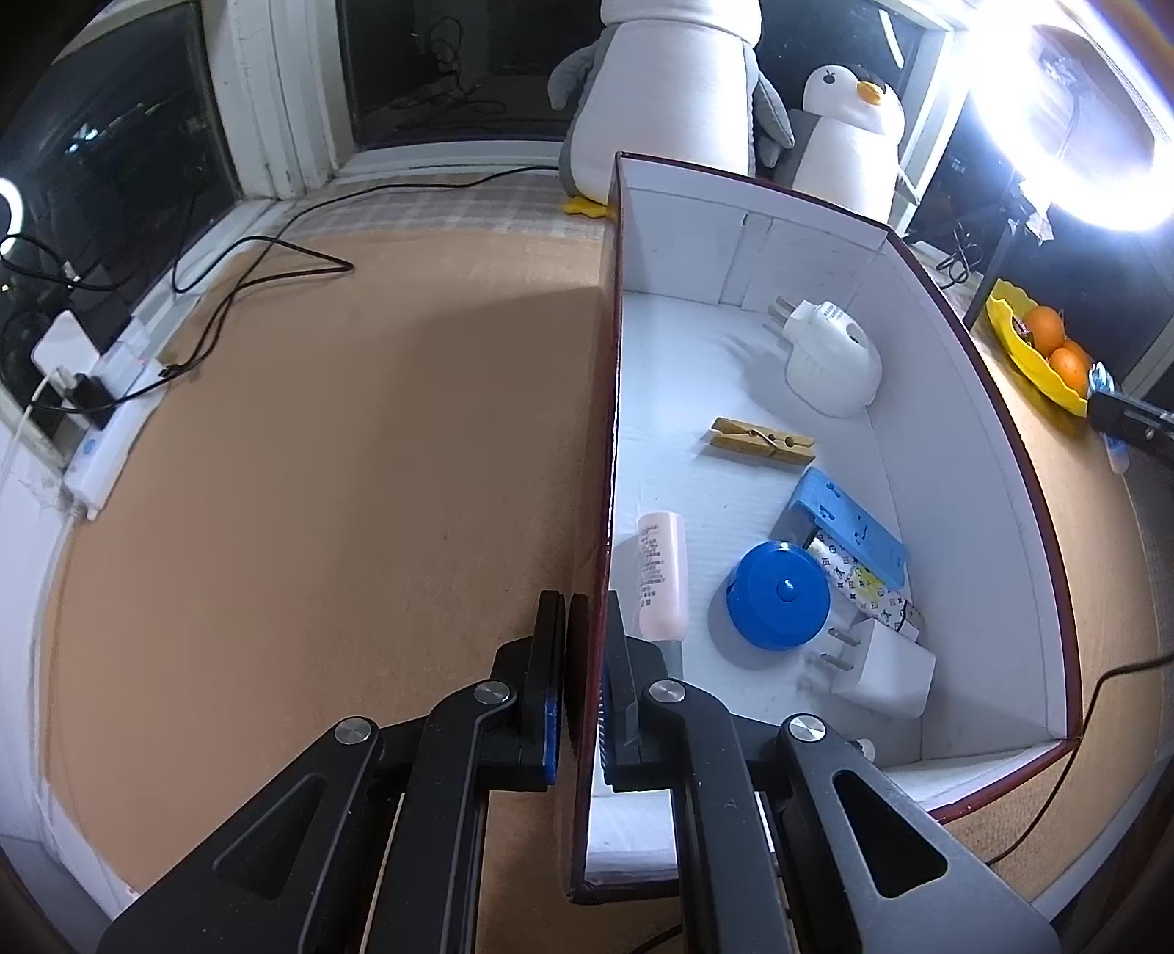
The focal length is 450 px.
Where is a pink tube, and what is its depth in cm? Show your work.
Location: (662, 566)
Edge pixels: (637, 576), (687, 576)
Span in pixels = 687 - 637 = 50 px
Actual span: about 2.0 cm
Distance from the camera = focal length * actual span / span in pixels = 450 * 2.0 / 50 = 18.0 cm
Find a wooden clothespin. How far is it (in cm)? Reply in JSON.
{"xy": [761, 439], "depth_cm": 22.3}
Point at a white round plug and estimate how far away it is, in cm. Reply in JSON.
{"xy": [833, 360], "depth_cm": 22.1}
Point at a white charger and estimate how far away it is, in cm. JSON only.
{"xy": [885, 679], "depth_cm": 15.1}
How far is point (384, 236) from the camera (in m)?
0.326
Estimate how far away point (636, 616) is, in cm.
17.7
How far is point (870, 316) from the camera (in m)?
0.247
